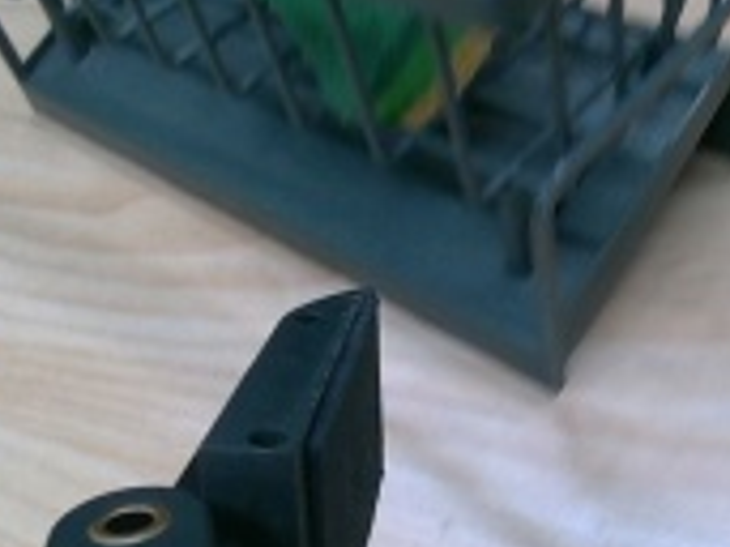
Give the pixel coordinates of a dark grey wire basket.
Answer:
(407, 224)

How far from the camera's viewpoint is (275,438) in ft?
0.254

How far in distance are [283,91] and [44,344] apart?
0.314ft

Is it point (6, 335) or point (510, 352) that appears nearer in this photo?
point (510, 352)

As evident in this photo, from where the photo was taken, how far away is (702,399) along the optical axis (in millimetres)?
203

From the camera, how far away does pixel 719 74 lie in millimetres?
219

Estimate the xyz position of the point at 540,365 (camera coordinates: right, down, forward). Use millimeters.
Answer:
(41, 21, 211)

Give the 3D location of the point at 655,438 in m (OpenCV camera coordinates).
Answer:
(0.065, 0.037, 0.200)

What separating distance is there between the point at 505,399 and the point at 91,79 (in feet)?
0.612

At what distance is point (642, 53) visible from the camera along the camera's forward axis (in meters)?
0.231

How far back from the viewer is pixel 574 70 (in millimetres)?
237

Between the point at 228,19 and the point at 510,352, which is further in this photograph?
the point at 228,19

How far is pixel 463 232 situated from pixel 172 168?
105mm

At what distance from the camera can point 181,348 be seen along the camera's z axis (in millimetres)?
254

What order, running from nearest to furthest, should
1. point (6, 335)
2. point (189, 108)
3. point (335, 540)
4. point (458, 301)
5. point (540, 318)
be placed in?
point (335, 540)
point (540, 318)
point (458, 301)
point (6, 335)
point (189, 108)

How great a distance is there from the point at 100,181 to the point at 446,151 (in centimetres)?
13.3

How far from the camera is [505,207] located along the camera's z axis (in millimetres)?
205

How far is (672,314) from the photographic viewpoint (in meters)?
0.221
